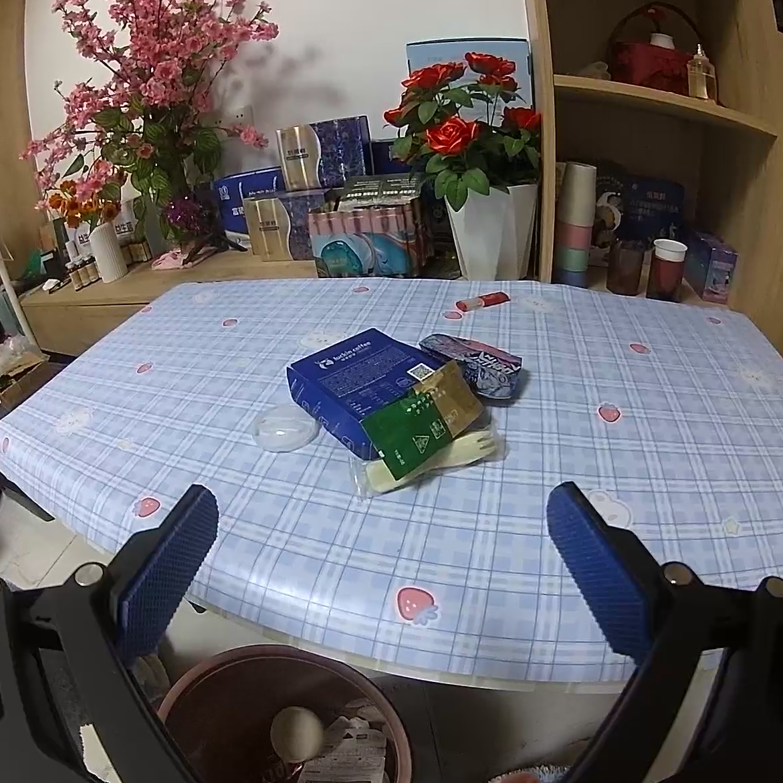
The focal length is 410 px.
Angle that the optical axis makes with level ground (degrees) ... 36
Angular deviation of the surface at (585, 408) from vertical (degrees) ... 90
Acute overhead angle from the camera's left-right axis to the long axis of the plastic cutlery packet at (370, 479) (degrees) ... 10
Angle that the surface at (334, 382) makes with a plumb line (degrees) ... 86
